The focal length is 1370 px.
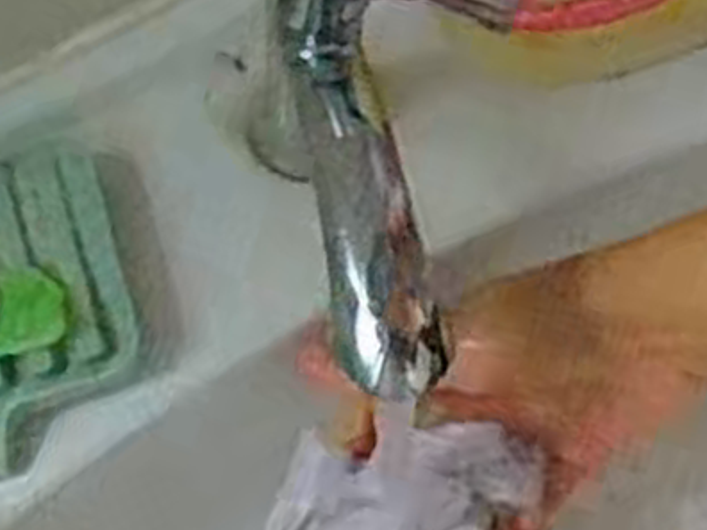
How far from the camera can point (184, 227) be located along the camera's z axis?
446 mm

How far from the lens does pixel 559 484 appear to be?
461 mm

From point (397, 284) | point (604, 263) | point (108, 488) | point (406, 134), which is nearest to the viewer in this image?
point (397, 284)

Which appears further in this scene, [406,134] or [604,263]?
[406,134]

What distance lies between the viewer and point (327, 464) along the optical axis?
1.419 ft

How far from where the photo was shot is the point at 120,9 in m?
0.44

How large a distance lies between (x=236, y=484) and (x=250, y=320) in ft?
0.38

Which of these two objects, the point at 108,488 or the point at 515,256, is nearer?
the point at 515,256

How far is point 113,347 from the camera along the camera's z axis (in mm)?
412

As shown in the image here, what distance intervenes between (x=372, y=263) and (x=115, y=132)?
13.2 centimetres

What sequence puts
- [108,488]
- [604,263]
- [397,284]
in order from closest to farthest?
[397,284] → [604,263] → [108,488]

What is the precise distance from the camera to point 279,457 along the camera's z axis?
1.774ft

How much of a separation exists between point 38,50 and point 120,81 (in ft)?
0.09

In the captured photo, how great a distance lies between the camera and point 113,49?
0.45m

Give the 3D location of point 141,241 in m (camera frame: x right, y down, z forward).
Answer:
(-0.069, -0.007, 0.441)

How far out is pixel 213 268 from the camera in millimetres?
443

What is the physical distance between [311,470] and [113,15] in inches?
6.31

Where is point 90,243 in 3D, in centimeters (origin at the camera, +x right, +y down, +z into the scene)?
(-8.1, -0.6, 41.7)

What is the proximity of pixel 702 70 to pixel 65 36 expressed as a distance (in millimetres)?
210

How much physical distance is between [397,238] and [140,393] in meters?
0.11

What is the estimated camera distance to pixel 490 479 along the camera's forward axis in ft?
1.43

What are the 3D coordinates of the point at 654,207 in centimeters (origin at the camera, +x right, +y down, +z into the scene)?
(9.8, -1.9, 45.2)

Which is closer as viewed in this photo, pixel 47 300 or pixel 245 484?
pixel 47 300
